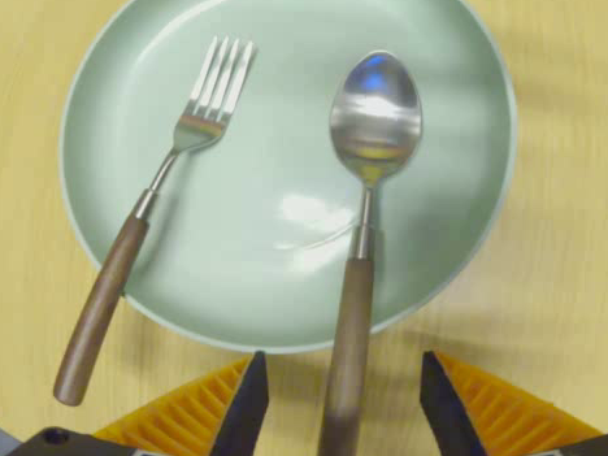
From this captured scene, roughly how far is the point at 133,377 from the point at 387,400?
0.126 m

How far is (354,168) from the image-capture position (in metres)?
0.170

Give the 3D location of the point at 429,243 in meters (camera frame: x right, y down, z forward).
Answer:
(0.049, 0.008, 0.159)

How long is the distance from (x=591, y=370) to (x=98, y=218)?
249 millimetres

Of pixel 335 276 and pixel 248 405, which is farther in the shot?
pixel 335 276

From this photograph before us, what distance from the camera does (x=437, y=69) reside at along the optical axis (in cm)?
16.5

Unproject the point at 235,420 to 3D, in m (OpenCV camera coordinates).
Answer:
(-0.021, 0.065, 0.109)

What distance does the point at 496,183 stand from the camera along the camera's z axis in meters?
0.144

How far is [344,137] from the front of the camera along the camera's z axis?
0.557 ft

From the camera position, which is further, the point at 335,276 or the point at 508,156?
the point at 335,276

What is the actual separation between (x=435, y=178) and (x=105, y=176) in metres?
0.154

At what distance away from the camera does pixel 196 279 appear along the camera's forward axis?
181 millimetres

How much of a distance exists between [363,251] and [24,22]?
0.302 meters

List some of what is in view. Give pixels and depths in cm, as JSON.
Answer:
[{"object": "fork", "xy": [114, 269], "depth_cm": 16.1}, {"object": "spoon", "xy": [365, 220], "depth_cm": 16.2}, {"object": "pale green plate", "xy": [450, 38], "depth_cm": 15.8}]

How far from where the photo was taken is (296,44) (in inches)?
7.05

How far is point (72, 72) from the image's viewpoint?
20.7cm

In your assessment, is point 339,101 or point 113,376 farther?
point 113,376

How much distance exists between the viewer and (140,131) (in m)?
0.189
